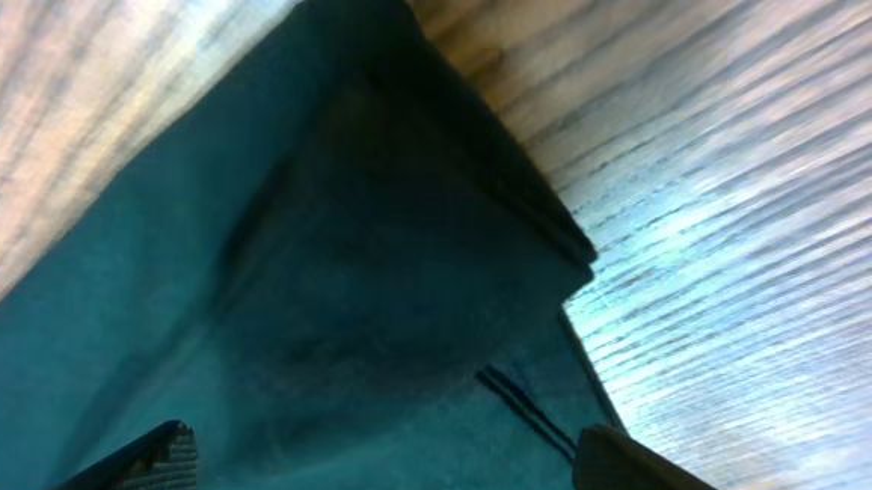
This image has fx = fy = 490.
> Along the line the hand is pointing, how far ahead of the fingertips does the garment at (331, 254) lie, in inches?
To be level with the garment at (331, 254), the gripper must still advance 1.6 inches.
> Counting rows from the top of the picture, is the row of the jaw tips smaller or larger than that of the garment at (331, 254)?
The row number is larger for the jaw tips.
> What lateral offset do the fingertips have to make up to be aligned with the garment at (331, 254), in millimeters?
The off-center distance of the garment at (331, 254) from the gripper centerline is 14 millimeters left.
